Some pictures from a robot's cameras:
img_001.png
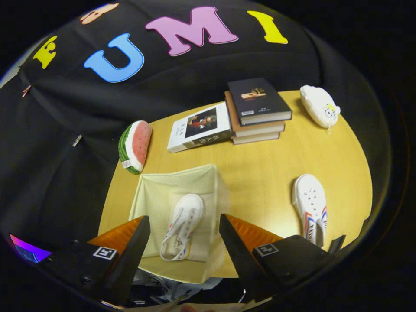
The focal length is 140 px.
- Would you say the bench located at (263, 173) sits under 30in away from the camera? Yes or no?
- Yes
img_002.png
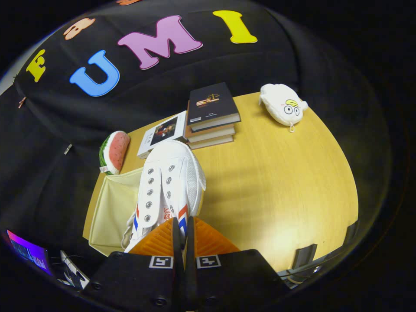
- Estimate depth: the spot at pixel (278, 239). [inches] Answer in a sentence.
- The z-distance from the camera to the spot at pixel (278, 239) is 10.3in.
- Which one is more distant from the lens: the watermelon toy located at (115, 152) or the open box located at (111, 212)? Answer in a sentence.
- Of the two, the watermelon toy located at (115, 152) and the open box located at (111, 212), the farther is the watermelon toy.
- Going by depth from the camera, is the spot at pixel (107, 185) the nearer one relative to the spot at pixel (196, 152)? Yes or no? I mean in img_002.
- Yes
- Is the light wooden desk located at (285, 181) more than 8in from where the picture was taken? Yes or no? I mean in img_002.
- Yes
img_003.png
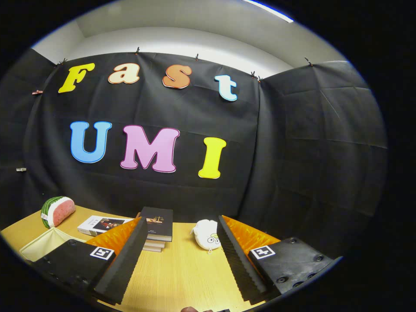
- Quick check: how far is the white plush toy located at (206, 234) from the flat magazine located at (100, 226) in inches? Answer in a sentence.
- The 3D distance between the white plush toy located at (206, 234) and the flat magazine located at (100, 226) comes to 19.5in.
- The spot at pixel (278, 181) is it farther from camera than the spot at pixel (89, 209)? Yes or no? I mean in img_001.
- No
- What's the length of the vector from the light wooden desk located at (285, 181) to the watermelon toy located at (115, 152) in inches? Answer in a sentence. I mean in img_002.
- The light wooden desk located at (285, 181) and the watermelon toy located at (115, 152) sit about 30.0in from each other.
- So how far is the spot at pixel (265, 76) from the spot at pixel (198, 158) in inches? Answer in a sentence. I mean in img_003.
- The distance from the spot at pixel (265, 76) to the spot at pixel (198, 158) is 47.6in.
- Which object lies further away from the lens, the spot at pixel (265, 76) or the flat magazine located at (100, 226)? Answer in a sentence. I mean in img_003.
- Measured from the camera, the farther of the spot at pixel (265, 76) and the flat magazine located at (100, 226) is the spot at pixel (265, 76).
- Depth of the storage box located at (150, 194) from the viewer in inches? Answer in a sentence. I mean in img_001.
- The depth of the storage box located at (150, 194) is 13.6in.
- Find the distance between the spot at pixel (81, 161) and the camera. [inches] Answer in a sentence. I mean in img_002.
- From the lens, the spot at pixel (81, 161) is about 34.4in away.
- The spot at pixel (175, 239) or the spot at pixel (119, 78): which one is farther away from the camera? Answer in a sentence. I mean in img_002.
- Of the pair the spot at pixel (175, 239) and the spot at pixel (119, 78), the one farther out is the spot at pixel (119, 78).
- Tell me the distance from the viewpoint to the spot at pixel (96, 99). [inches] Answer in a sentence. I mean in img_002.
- Measured from the camera, the spot at pixel (96, 99) is 24.8in away.
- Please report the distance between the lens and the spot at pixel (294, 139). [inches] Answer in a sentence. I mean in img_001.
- The spot at pixel (294, 139) lies at roughly 17.0in from the camera.
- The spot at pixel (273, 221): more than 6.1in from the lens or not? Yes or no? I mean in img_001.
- Yes
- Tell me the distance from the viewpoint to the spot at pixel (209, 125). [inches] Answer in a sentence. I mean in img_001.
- Relative to the camera, the spot at pixel (209, 125) sits at a depth of 19.9in.
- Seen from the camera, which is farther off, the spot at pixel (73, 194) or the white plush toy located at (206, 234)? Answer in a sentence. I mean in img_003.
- As for the spot at pixel (73, 194) and the white plush toy located at (206, 234), the farther away is the spot at pixel (73, 194).
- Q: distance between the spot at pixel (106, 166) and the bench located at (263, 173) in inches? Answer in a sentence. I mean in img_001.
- Taking depth into account, the spot at pixel (106, 166) and the bench located at (263, 173) are 44.9in apart.
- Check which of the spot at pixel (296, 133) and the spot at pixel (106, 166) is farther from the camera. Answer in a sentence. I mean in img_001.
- Of the two, the spot at pixel (296, 133) and the spot at pixel (106, 166), the farther is the spot at pixel (106, 166).
